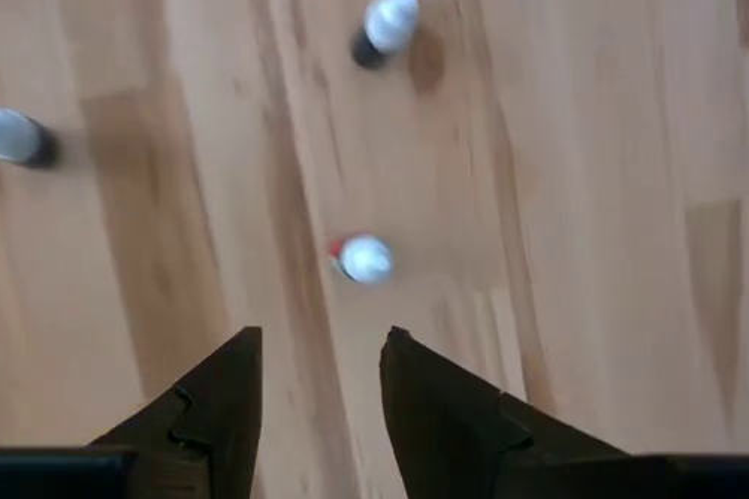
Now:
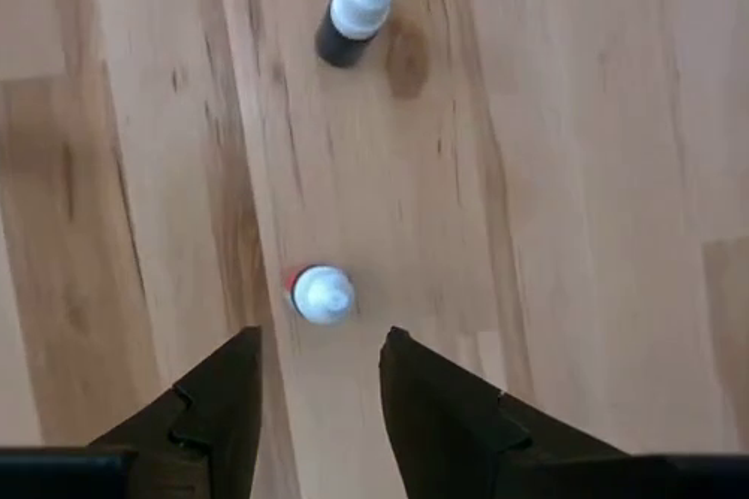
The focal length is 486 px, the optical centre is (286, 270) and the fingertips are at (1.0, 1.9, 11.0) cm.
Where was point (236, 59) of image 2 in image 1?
[286, 68]
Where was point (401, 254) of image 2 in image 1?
[426, 225]
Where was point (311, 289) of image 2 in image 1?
[356, 254]
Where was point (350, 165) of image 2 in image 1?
[382, 152]
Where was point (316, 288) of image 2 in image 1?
[360, 254]
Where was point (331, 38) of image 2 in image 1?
[364, 47]
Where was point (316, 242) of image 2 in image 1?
[356, 216]
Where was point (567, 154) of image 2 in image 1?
[566, 137]
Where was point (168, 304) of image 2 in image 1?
[236, 274]
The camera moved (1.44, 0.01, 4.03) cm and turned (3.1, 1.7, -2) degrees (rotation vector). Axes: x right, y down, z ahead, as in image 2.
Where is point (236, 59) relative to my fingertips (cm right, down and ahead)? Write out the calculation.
In image 1: (286, 68)
Lens distortion: small
Without the rotation = (286, 68) rotated by (-3.1, -1.7, 2) degrees = (278, 98)
Parallax in x = 278 - 236 = 42 px
Pixels from centre = 278 - 286 = -8 px
Depth = (focal length * move right - pixels from centre * move ahead) / parallax = (486 * 1.44 - (-8) * 4.03) / 42 = (699.84 - (-32.24)) / 42 = 732.08 / 42 = 17.4 cm
Right of the camera = (x - centre x) * depth / focal length = (236 - 286) * 17.4 / 486 = -1.8 cm
Down from the camera = (y - centre y) * depth / focal length = (59 - 270) * 17.4 / 486 = -7.6 cm
Offset = (right, down, depth) - fingertips = (-1.8, -7.6, 17.4) - (1.0, 1.9, 11.0) = (-2.8, -9.5, 6.4) cm
If I closed now, would that point be between the fingertips? no
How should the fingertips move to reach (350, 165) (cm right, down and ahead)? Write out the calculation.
In image 1: (382, 152)
Lens distortion: small
Without the rotation = (382, 152) rotated by (-3.1, -1.7, 2) degrees = (370, 183)
Parallax in x = 370 - 350 = 20 px
Pixels from centre = 370 - 286 = 84 px
Depth = (focal length * move right - pixels from centre * move ahead) / parallax = (486 * 1.44 - 84 * 4.03) / 20 = (699.84 - 338.52) / 20 = 361.32 / 20 = 18.1 cm
Right of the camera = (x - centre x) * depth / focal length = (350 - 286) * 18.1 / 486 = 2.4 cm
Down from the camera = (y - centre y) * depth / focal length = (165 - 270) * 18.1 / 486 = -3.9 cm
Offset = (right, down, depth) - fingertips = (2.4, -3.9, 18.1) - (1.0, 1.9, 11.0) = (1.4, -5.8, 7.1) cm
If I closed now, would that point be between the fingertips? no
